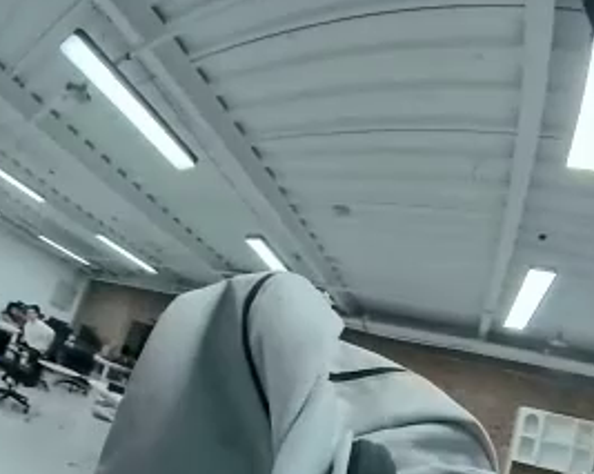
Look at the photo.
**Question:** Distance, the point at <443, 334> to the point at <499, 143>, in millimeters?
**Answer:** 2829 millimeters.

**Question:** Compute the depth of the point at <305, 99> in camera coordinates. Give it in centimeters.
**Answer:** 222.6 centimeters.

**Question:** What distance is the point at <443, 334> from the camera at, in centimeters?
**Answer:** 393.6 centimeters.

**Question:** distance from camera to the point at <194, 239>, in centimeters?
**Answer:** 477.4 centimeters.

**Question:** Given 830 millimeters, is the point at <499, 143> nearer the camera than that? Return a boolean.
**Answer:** False

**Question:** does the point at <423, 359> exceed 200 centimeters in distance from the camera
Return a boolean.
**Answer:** True

